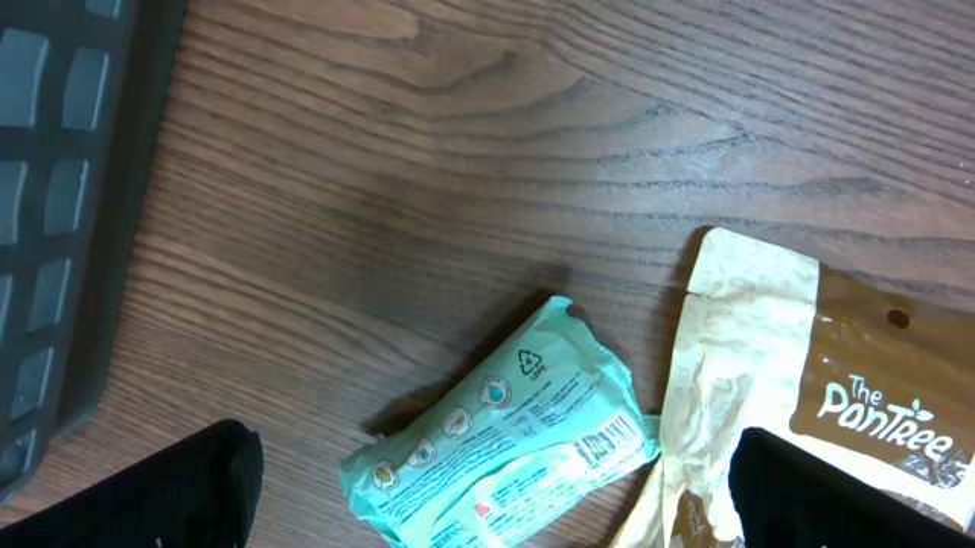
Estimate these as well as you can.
- How far forward must the end effector still travel before its fingertips draw even with the tan paper pouch?
[a] 4.1 centimeters
[b] 12.1 centimeters
[c] 20.9 centimeters
[d] 7.0 centimeters
- [d]
- Please report the distance between the fingertips and the teal packet.
[a] 6.0 centimeters
[b] 3.5 centimeters
[c] 17.6 centimeters
[d] 10.2 centimeters
- [d]
- left or right for the tan paper pouch
[a] right
[b] left
- [a]
